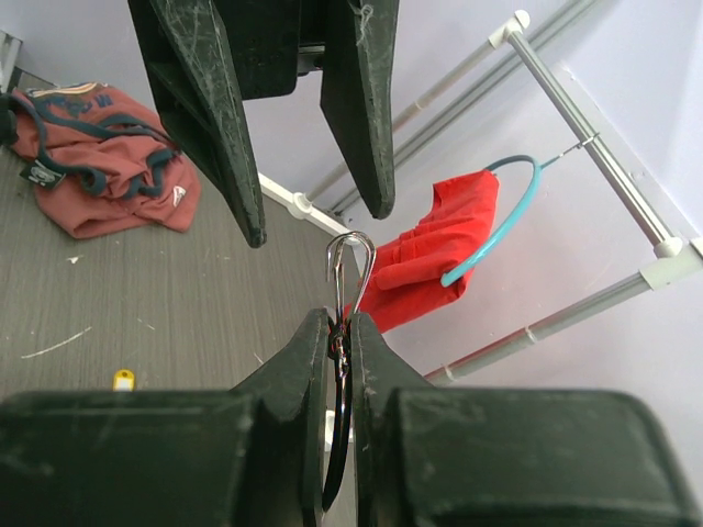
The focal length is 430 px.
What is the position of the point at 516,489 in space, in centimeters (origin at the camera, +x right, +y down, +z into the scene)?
(1.2, 1.6, 3.0)

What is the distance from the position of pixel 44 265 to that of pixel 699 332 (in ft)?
2.839

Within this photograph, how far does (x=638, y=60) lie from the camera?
0.740m

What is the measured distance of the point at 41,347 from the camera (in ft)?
1.532

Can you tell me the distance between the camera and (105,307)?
543 millimetres

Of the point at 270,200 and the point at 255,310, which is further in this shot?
the point at 270,200

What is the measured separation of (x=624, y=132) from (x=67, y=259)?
0.877 metres

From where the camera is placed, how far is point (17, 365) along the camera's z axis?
17.44 inches

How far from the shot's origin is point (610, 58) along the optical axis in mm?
775

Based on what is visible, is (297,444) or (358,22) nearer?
(297,444)

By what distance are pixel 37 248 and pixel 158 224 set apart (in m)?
0.181

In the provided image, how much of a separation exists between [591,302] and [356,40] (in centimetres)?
42.0

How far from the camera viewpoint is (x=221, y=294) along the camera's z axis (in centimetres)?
69.1

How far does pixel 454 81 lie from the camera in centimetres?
74.5

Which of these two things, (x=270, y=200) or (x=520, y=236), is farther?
(x=270, y=200)

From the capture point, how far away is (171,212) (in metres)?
0.676

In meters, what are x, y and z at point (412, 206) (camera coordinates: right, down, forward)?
(0.155, -0.142, 1.001)

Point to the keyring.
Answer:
[352,264]

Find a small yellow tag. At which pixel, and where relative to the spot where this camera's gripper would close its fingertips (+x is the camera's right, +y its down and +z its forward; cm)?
(123,379), offset (-26.1, 11.4, 35.8)
